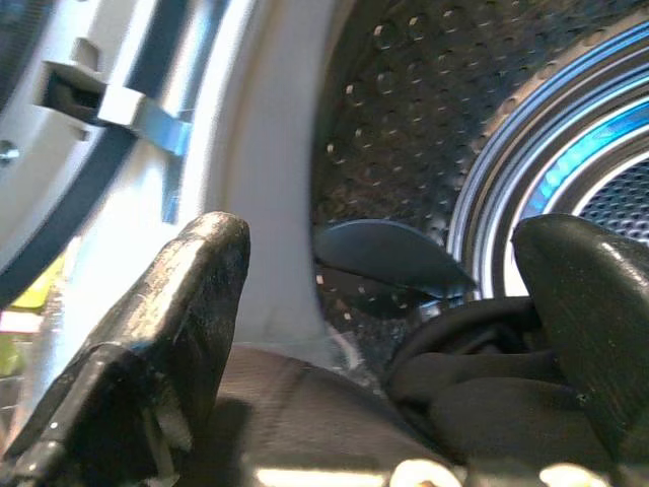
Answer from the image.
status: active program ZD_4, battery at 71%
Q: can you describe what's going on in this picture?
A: a gripper with two shiny black fingers is at the opening of a laundry machine. inside there's a dimpled metal drum with a dark paddle and some black cloth. the open door with its latch is over on the left.
Q: Would you say the spot at x=598, y=172 sits under 41 inches away from the camera? Yes or no?
A: yes
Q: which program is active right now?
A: the active program is ZD_4.
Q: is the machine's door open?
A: yes, the door is open and you can see right inside.
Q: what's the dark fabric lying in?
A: in the metal drum
Q: Is the drum at x=406, y=132 in front of the spot at x=508, y=89, as seen from the camera? Yes or no?
A: yes
